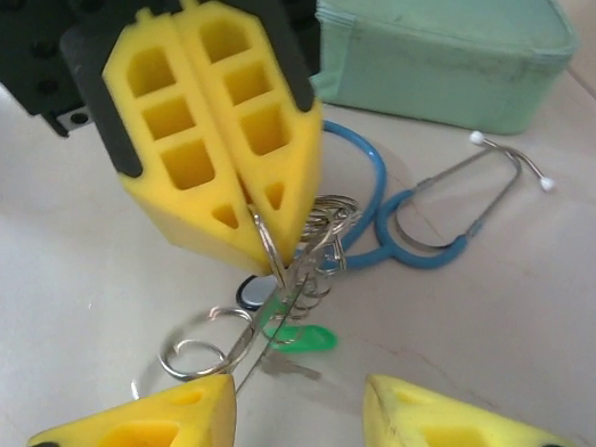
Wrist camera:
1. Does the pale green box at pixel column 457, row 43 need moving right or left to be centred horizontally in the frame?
left
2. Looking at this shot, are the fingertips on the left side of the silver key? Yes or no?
no
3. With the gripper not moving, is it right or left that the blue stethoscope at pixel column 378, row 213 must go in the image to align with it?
left
